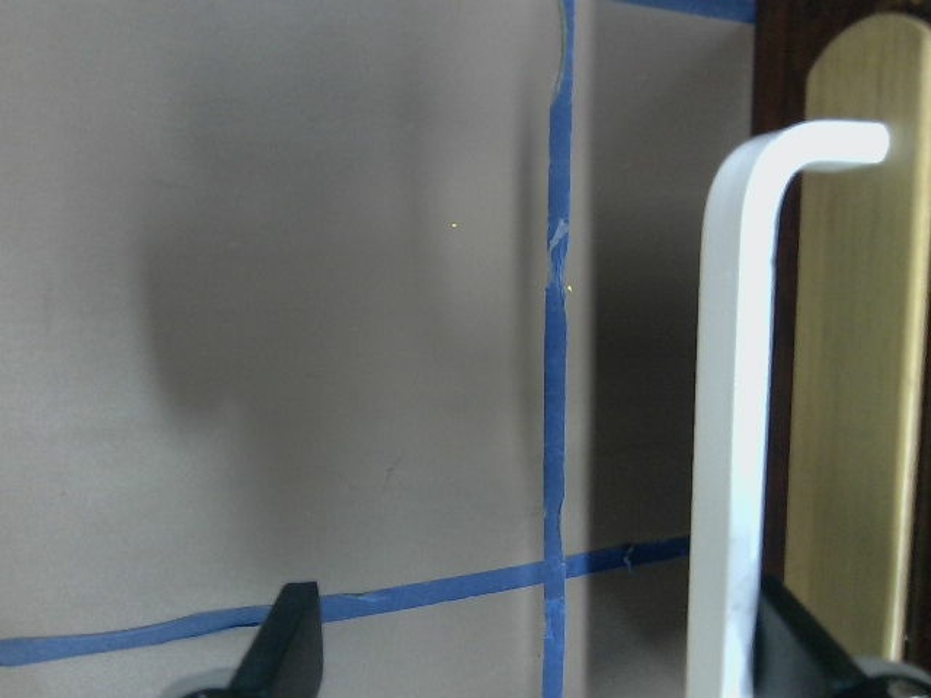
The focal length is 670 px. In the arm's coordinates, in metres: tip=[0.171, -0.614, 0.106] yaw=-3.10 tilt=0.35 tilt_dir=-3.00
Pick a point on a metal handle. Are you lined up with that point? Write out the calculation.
Metal handle: at (726, 409)
Where the gripper would land: (403, 477)
Error right in the image ≈ 0.032 m
Error up in the image ≈ 0.047 m
Image right, in the arm's axes = (cos(yaw), sin(yaw)) = (cos(-3.10), sin(-3.10)) = (-0.999, -0.042)
Image up, in the arm's axes = (-sin(yaw), cos(yaw)) = (0.042, -0.999)
Move = error right × image right + error up × image up = 0.032 × (-0.999, -0.042) + 0.047 × (0.042, -0.999) = (-0.030, -0.048) m
New position = tip + move = (0.171, -0.614) + (-0.030, -0.048) = (0.141, -0.662) m
Distance to move = √((-0.030)² + (-0.048)²) = 0.057 m
Lined up (within 0.02 m)? 0.057 ≥ 0.02, so no
